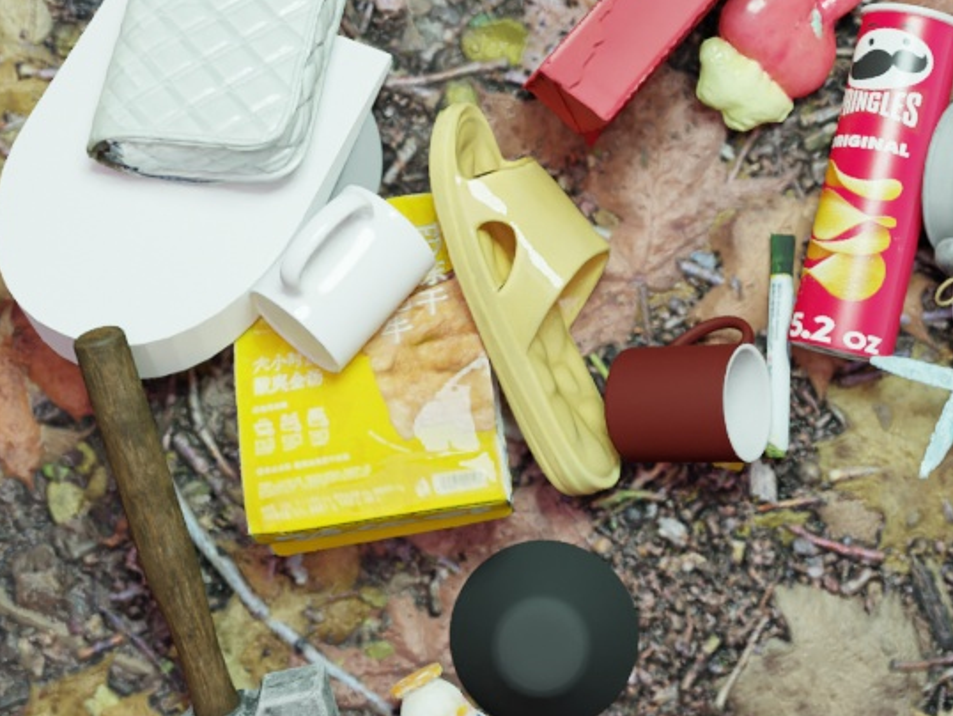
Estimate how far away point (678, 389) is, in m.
0.988
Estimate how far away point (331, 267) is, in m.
0.944
